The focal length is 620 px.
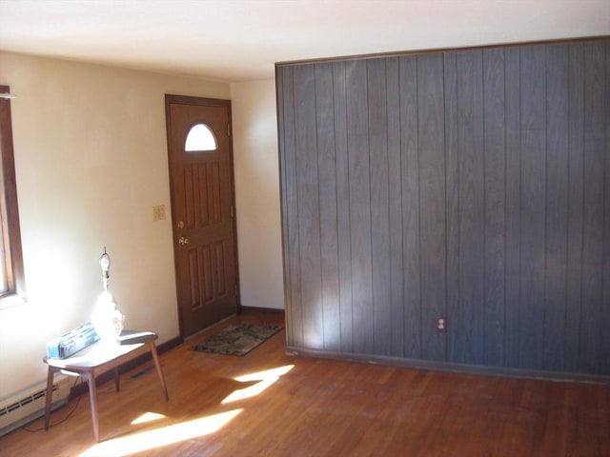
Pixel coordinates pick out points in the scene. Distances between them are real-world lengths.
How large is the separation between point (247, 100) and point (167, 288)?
1.91 metres

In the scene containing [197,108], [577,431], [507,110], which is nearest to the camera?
[577,431]

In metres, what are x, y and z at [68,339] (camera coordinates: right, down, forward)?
(-1.39, 0.65, 3.66)

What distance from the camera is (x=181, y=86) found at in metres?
5.15

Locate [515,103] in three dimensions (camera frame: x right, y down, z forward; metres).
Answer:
(1.36, -0.81, 4.03)

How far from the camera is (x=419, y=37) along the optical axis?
3.64m

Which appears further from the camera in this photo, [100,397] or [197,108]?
[197,108]

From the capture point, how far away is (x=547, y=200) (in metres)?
4.02

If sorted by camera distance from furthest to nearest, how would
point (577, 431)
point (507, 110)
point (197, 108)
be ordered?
point (197, 108) → point (507, 110) → point (577, 431)

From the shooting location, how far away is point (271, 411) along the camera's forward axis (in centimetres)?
383

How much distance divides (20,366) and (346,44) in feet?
9.10

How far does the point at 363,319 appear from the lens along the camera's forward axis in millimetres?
4602

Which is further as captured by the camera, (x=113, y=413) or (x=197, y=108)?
(x=197, y=108)

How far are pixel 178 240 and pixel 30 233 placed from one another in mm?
1502

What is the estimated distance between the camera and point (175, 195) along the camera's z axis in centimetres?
508

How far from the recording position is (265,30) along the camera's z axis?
323 centimetres

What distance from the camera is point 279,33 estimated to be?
3338mm

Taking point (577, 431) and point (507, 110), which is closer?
point (577, 431)

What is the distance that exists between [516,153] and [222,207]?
9.01 ft

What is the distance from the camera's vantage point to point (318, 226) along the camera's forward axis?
4.64m

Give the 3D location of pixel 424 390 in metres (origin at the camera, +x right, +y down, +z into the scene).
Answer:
(0.78, 1.07, 4.07)

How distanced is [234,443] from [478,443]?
1326mm

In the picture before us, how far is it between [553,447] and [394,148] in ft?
7.01
